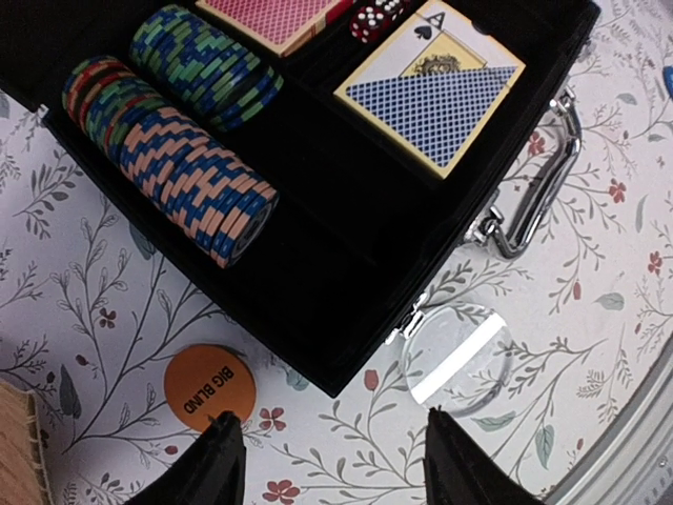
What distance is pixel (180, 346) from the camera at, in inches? 6.6 in.
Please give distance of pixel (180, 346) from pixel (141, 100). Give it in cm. Around 12.0 cm.
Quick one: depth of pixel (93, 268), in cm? Close to 16.7 cm.
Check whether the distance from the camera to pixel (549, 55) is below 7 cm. Nope.
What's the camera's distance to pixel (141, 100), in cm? Around 13.2 cm.
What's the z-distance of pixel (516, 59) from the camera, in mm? About 161 mm.
